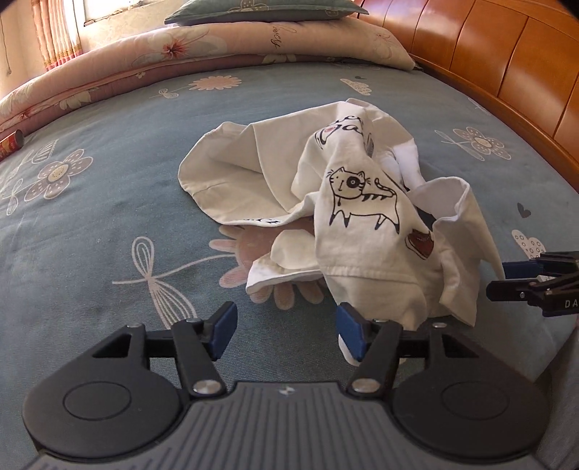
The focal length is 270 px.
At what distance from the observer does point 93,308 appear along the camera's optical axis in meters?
0.224

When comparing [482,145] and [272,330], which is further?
[482,145]

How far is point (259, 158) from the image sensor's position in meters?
0.309

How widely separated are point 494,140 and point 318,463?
78.4 centimetres

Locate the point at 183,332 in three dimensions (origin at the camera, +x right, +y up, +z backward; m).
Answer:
(-0.037, -0.032, -0.088)

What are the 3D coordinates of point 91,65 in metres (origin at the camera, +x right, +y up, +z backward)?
(-0.630, 0.579, -0.549)

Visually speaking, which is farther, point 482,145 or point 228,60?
point 228,60

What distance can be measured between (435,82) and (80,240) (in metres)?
1.167

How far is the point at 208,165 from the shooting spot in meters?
0.339

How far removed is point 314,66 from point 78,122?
2.526 feet

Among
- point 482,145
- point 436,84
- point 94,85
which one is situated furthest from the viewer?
point 436,84

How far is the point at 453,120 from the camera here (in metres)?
0.550

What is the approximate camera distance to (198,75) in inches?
27.51

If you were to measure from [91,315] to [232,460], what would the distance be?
0.267 meters

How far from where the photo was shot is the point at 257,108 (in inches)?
19.82

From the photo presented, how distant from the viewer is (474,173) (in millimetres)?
398

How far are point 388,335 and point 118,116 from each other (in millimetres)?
717

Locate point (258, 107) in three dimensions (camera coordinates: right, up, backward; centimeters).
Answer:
(-5.9, 28.5, -51.0)

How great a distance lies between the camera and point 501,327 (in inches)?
8.65

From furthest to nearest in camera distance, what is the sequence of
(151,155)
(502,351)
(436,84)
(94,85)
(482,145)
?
(436,84), (94,85), (482,145), (151,155), (502,351)

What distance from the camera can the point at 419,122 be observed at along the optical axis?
1.679 ft

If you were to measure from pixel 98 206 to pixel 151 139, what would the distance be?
7.14 inches

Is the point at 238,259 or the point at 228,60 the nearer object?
the point at 238,259
